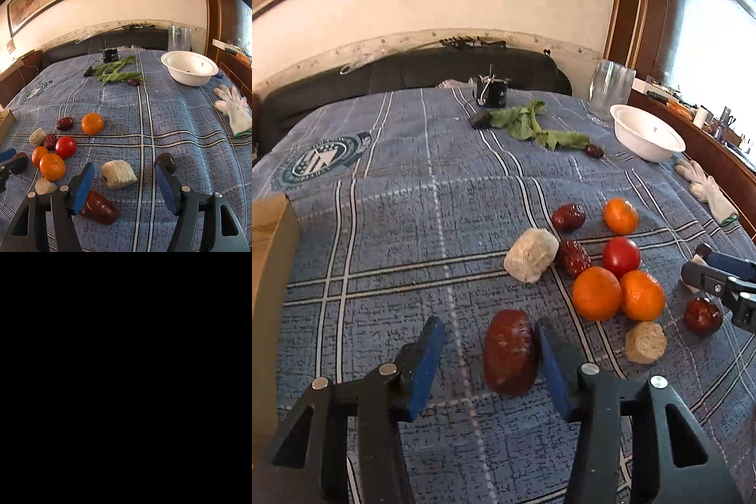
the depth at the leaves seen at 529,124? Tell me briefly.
Roughly 316 mm from the viewpoint.
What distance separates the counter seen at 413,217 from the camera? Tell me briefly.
The depth is 175 mm.
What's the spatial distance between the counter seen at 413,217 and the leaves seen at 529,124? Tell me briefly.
Best guess: 241 mm.
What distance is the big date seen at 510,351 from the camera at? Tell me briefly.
Approximately 96 mm.
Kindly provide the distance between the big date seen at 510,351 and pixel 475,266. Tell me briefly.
Looks like 72 mm.
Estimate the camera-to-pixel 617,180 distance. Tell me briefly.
Around 255 mm.
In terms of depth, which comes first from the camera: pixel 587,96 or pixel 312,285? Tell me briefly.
Pixel 312,285 is closer to the camera.
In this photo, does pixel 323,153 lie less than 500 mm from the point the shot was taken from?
yes
